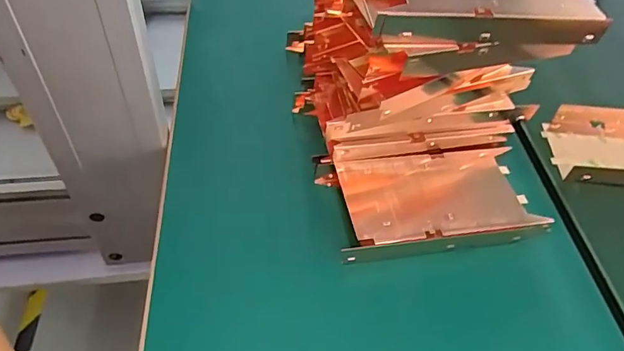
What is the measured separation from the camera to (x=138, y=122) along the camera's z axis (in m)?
0.406

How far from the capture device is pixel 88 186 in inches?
18.36

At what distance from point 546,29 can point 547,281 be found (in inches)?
9.47

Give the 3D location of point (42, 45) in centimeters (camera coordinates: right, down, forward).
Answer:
(-19.7, -9.5, 33.8)

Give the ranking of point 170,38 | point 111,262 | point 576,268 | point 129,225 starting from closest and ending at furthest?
1. point 576,268
2. point 129,225
3. point 111,262
4. point 170,38

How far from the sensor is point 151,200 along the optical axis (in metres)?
0.474

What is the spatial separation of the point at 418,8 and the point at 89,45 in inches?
9.37

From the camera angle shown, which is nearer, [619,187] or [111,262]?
[619,187]

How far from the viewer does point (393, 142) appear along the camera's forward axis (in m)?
0.415

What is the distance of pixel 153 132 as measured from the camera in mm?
419

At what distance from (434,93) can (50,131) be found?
1.072 ft

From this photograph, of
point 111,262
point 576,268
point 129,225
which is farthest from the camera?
point 111,262

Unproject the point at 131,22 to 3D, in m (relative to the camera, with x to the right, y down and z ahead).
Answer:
(-0.132, -0.112, 0.339)

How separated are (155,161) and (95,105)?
0.255 feet

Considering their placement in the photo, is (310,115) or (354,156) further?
(310,115)

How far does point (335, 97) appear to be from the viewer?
46.5 cm

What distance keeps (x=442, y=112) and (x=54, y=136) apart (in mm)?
335

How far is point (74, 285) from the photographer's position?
3.311ft

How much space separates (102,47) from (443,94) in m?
0.267

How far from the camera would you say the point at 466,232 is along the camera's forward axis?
38.2cm

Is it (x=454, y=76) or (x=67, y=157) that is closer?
(x=454, y=76)

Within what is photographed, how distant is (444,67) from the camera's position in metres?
0.350

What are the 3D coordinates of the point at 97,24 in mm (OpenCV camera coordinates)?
(-153, -108, 330)
